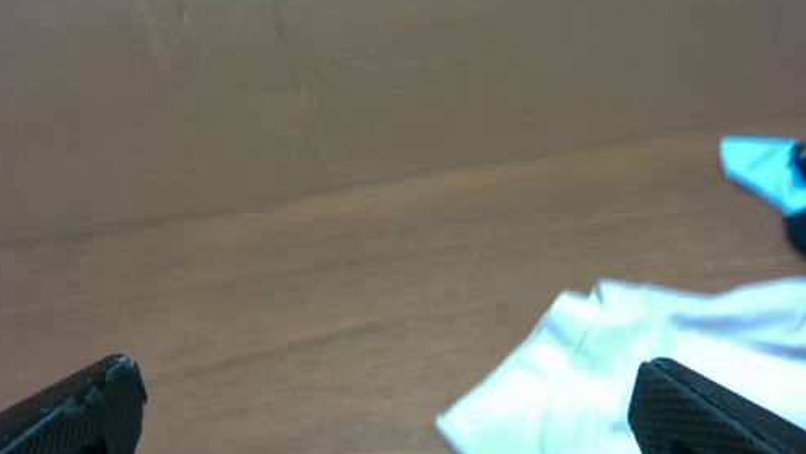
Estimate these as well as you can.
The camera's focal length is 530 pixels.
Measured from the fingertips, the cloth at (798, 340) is 12 inches away.
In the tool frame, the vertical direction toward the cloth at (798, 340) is down.
